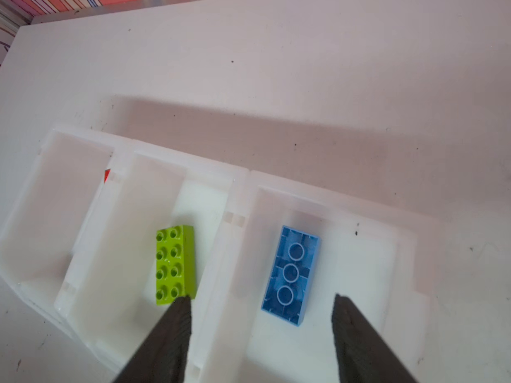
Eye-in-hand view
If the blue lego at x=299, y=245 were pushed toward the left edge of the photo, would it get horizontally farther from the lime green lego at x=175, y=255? No
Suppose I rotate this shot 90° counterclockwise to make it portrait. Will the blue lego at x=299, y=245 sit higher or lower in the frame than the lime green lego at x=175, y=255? Higher
